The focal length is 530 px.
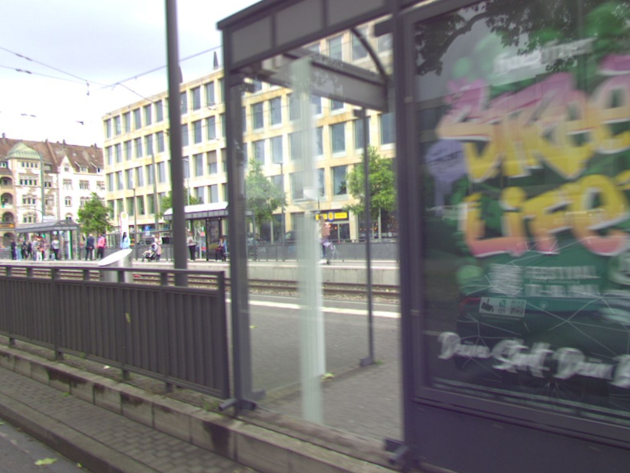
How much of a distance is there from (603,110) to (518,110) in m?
0.33

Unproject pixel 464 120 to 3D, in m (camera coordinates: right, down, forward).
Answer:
(0.68, -0.51, 2.38)

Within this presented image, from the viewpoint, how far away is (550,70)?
207 cm

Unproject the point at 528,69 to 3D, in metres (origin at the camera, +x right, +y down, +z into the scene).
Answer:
(0.88, -0.67, 2.15)

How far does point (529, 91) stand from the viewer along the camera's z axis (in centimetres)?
215

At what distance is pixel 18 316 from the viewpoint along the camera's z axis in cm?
629

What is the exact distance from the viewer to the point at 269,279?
19507mm

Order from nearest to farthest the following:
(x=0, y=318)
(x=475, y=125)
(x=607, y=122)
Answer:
(x=607, y=122)
(x=475, y=125)
(x=0, y=318)

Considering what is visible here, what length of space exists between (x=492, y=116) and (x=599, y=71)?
451mm

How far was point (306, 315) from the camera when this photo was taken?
7382 millimetres

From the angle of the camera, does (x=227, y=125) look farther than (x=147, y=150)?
No

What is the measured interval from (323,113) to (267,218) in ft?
135

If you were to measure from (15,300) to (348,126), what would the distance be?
17.4 feet

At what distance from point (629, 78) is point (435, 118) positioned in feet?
2.68

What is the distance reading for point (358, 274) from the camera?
54.3 feet

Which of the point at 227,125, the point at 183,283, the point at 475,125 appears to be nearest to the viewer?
the point at 475,125

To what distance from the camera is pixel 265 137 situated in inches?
2091

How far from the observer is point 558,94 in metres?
2.09

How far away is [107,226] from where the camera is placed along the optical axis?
218 feet

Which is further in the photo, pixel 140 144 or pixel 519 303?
pixel 140 144

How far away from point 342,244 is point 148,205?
173 feet

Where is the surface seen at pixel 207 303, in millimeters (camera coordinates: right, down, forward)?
(-1880, 1139, 9345)

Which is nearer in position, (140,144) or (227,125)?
(227,125)
